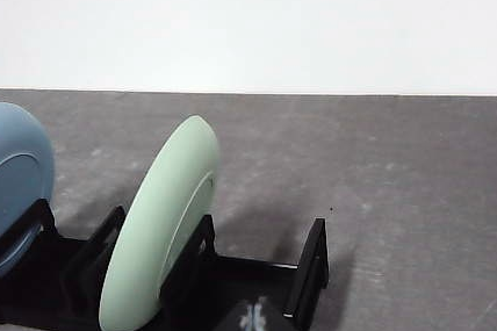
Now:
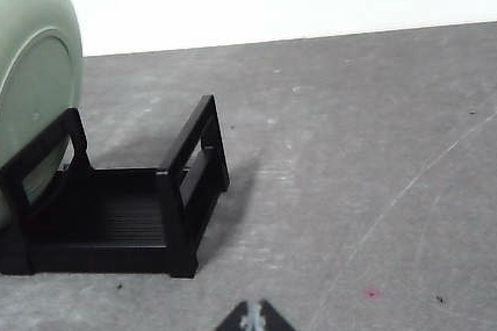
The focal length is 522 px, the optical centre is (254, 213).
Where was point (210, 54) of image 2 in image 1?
[309, 105]
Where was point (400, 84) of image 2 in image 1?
[489, 175]
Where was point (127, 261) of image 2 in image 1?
out of view
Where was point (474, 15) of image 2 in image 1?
out of view
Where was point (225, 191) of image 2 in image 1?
[325, 288]
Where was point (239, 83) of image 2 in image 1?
[337, 150]
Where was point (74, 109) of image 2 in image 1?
[209, 215]
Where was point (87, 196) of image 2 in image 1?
[212, 279]
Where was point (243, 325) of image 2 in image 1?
on the gripper
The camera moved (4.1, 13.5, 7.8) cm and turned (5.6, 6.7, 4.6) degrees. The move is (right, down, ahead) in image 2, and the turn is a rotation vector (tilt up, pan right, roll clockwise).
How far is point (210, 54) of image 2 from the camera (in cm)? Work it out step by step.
Same point in image 1: (309, 105)
Lens distortion: small
With the camera's turn undone = (309, 105) rotated by (-5.6, -6.7, -4.6) degrees = (241, 156)
Shift in y = 156 − 54 = 102 px
Pixels from centre = 156 − 213 = -57 px
Depth = (focal length × move down − pixels from centre × move ahead) / shift = (522 × 13.5 − (-57) × 7.8) / 102 = (7047 − (-444.6)) / 102 = 7491.6 / 102 = 73.4 cm
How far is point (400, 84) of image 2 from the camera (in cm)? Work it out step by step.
Same point in image 1: (489, 175)
Lens distortion: small
With the camera's turn undone = (489, 175) rotated by (-5.6, -6.7, -4.6) degrees = (417, 211)
Shift in y = 211 − 84 = 127 px
Pixels from centre = 211 − 213 = -2 px
Depth = (focal length × move down − pixels from centre × move ahead) / shift = (522 × 13.5 − (-2) × 7.8) / 127 = (7047 − (-15.6)) / 127 = 7062.6 / 127 = 55.6 cm
